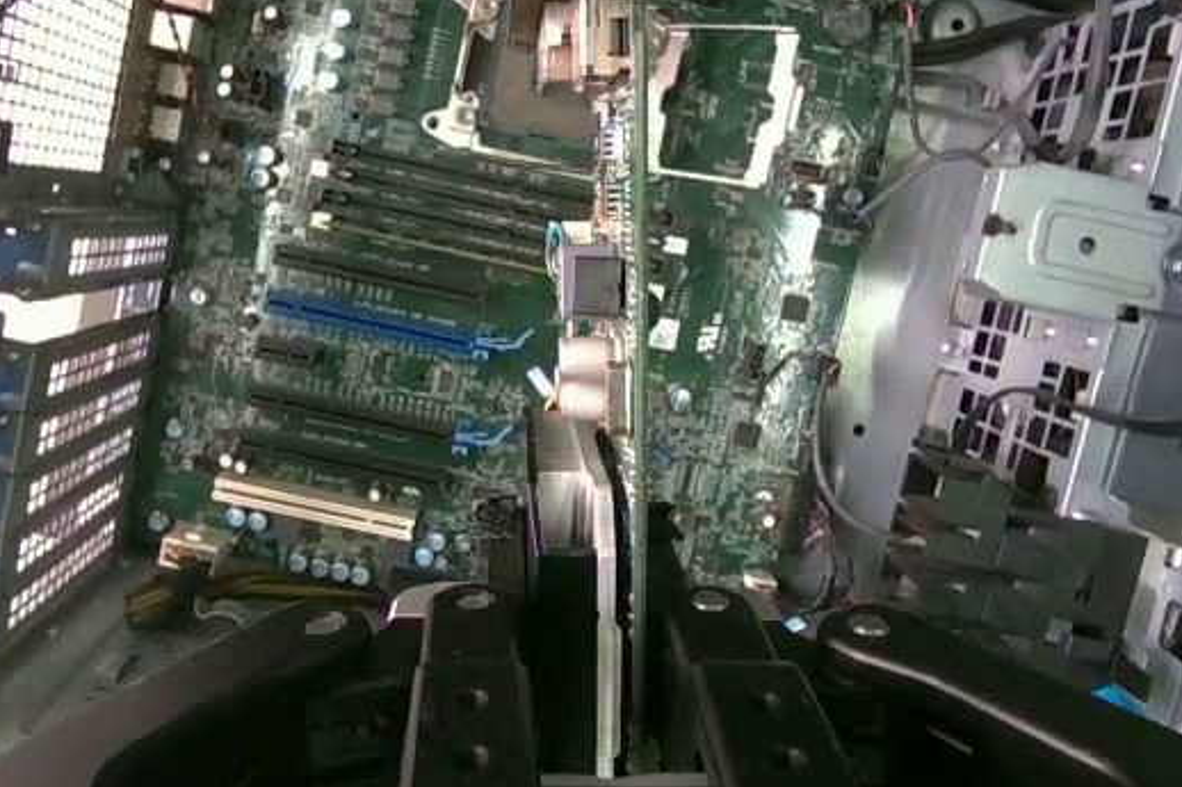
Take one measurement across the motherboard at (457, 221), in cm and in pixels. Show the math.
Physical size: about 30.0 cm
Endpoints: (147, 168), (847, 288)
Apparent size = sqrt((847 - 147)^2 + (288 - 168)^2) = 710 px
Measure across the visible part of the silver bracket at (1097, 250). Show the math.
Physical size: about 5.0 cm
Endpoints: (1084, 319), (1112, 178)
Apparent size = sqrt((1112 - 1084)^2 + (319 - 178)^2) = 144 px
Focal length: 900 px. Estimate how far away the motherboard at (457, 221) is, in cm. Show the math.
Distance = focal length * physical size / apparent size = 900 * 30.0 / 710 = 38.0 cm
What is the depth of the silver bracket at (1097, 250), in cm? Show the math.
Distance = focal length * physical size / apparent size = 900 * 5.0 / 144 = 31.2 cm
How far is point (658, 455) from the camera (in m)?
0.390
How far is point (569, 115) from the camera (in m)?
0.378
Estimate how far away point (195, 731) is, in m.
0.083
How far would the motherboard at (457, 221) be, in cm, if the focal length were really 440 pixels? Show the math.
Distance = focal length * physical size / apparent size = 440 * 30.0 / 710 = 18.6 cm
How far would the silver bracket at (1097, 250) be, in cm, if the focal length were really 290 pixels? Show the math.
Distance = focal length * physical size / apparent size = 290 * 5.0 / 144 = 10.1 cm
